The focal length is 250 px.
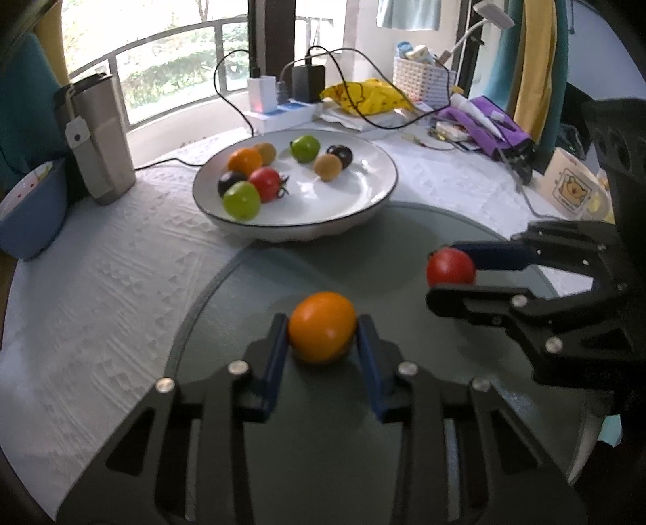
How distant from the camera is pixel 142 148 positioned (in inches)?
47.91

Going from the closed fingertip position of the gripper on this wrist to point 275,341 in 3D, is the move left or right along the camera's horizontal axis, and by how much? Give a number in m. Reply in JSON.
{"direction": "left", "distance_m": 0.018}

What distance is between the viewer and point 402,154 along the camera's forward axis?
285 millimetres

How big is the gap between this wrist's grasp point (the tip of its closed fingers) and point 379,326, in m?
0.036

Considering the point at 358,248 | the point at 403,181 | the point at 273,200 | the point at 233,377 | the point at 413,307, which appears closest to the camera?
the point at 233,377

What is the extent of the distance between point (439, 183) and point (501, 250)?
0.154 m

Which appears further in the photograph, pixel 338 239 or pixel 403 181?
pixel 403 181

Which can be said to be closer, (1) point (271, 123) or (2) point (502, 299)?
(2) point (502, 299)

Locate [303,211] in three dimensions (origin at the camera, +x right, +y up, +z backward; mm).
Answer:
(-13, 39, -193)

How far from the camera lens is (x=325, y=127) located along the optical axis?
1.091 feet

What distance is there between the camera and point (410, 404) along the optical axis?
0.064 metres

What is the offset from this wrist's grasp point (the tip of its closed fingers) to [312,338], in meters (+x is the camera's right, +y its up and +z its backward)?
(-0.003, 0.002, 0.028)

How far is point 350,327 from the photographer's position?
110 millimetres

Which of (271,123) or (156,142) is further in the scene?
(156,142)

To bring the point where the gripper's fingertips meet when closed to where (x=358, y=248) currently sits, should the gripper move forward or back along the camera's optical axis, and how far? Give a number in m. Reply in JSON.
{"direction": "forward", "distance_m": 0.046}

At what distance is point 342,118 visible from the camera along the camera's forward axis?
12.50 inches

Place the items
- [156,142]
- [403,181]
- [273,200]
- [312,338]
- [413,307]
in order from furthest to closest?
1. [156,142]
2. [403,181]
3. [273,200]
4. [413,307]
5. [312,338]

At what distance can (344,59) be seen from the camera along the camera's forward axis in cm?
157.0

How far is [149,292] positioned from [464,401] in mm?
192

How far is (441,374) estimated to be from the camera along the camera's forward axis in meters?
0.117

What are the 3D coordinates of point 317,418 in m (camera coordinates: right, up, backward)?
(-0.001, -0.078, -0.104)

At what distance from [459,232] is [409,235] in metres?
0.052

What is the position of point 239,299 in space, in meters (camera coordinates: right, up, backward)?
(-0.050, -0.024, -0.147)

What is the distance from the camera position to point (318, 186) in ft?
0.712

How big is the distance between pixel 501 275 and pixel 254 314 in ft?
0.624

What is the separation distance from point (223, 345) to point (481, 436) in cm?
12.9

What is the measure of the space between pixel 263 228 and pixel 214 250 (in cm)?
5.8
